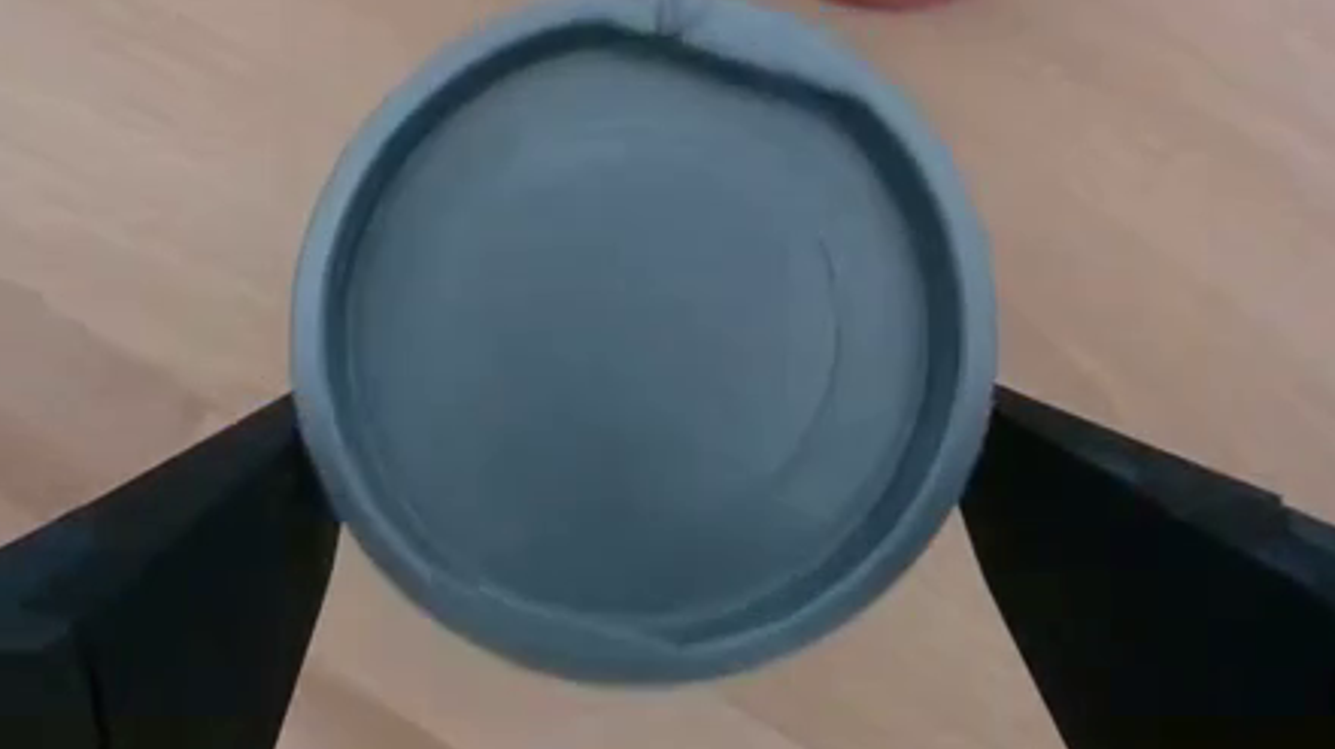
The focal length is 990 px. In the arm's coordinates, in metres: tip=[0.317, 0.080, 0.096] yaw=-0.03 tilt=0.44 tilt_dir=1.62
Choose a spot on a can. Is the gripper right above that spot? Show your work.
Can: at (641, 329)
Spot straight below the gripper: (663, 416)
Error right in the picture: about -0.003 m
Error up in the picture: about 0.010 m
Picture right, in the arm's axes = (cos(yaw), sin(yaw)) = (cos(-0.03), sin(-0.03)) = (1.000, -0.030)
Picture up, in the arm's axes = (-sin(yaw), cos(yaw)) = (0.030, 1.000)
Move = error right * picture right + error up * picture up = -0.003 * (1.000, -0.030) + 0.010 * (0.030, 1.000) = (-0.003, 0.010) m
Goal = tip + move = (0.317, 0.080) + (-0.003, 0.010) = (0.314, 0.090) m
Length of the move = sqrt((-0.003)^2 + 0.010^2) = 0.010 m
Lined up (within 0.02 m)? 0.010 < 0.02, so yes
